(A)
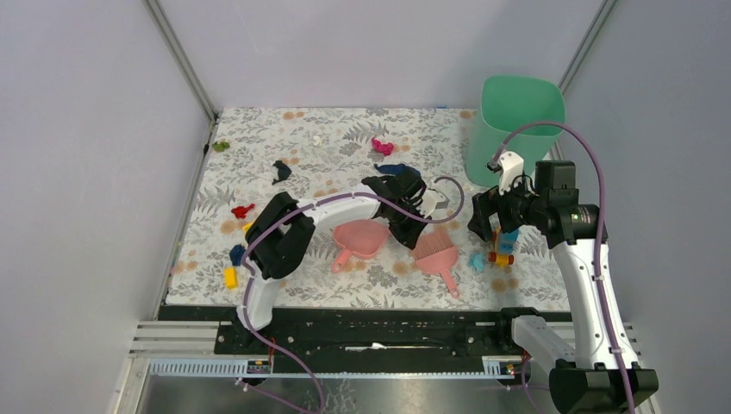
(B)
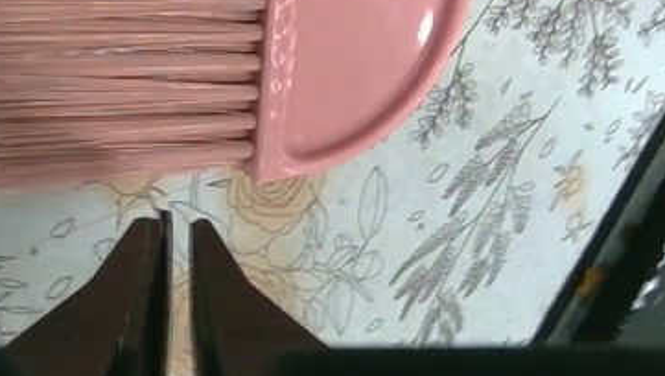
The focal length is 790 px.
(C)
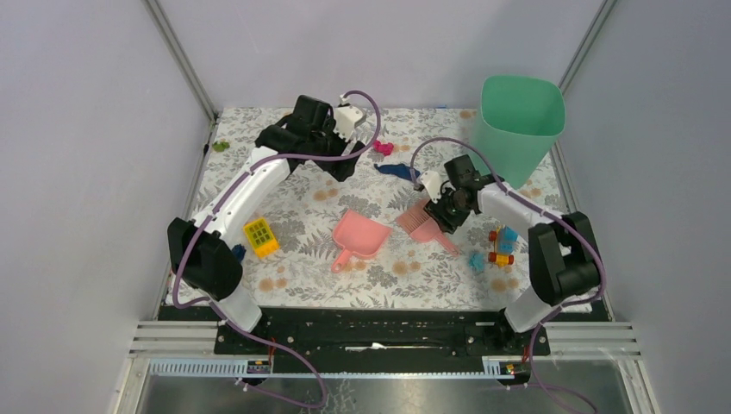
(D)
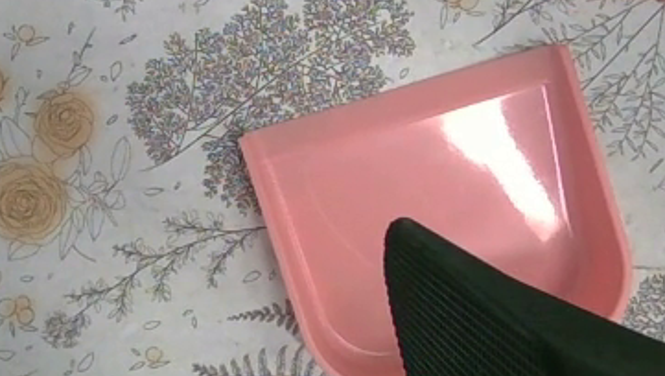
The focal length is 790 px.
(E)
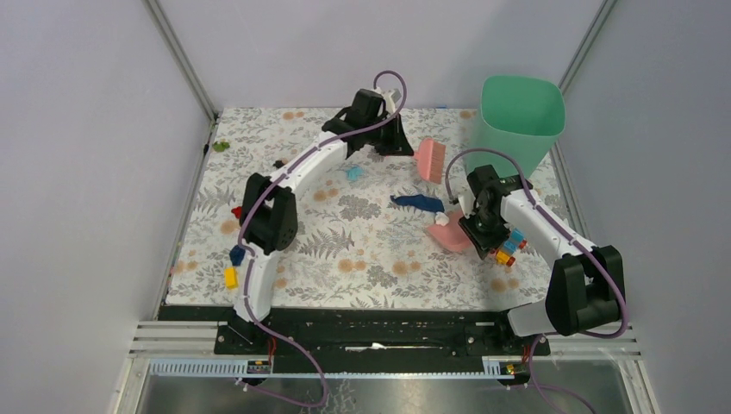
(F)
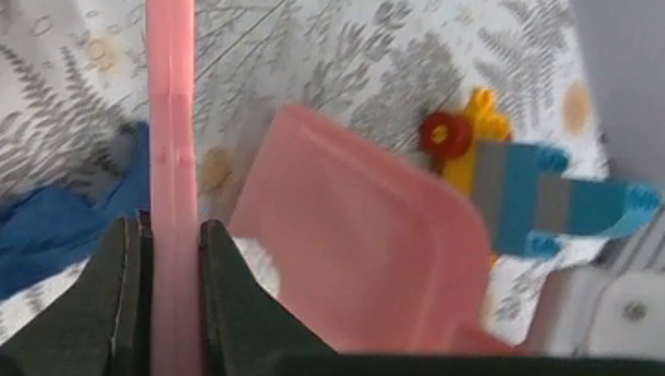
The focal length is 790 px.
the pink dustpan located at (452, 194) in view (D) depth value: 36.9 centimetres.
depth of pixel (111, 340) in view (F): 8.5 centimetres.
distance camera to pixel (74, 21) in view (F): 30.3 centimetres.
